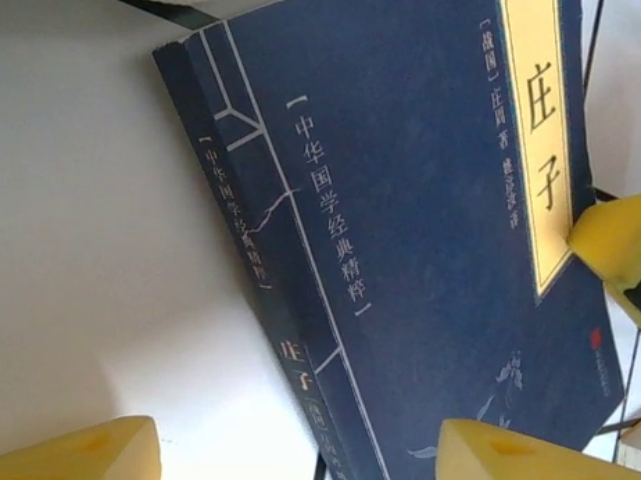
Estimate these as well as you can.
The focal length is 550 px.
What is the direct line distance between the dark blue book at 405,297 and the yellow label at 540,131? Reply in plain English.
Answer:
The straight-line distance between the dark blue book at 405,297 and the yellow label at 540,131 is 7 cm.
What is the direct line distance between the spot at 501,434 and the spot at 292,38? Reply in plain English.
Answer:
The straight-line distance between the spot at 501,434 and the spot at 292,38 is 7 cm.
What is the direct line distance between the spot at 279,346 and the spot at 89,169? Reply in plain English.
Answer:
The straight-line distance between the spot at 279,346 and the spot at 89,169 is 5 cm.
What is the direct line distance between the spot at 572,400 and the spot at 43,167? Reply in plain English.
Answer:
The straight-line distance between the spot at 572,400 and the spot at 43,167 is 19 cm.
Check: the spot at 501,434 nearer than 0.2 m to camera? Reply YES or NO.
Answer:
YES
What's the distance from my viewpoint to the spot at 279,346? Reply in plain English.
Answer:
Along the camera's viewing axis, the spot at 279,346 is 12 cm out.
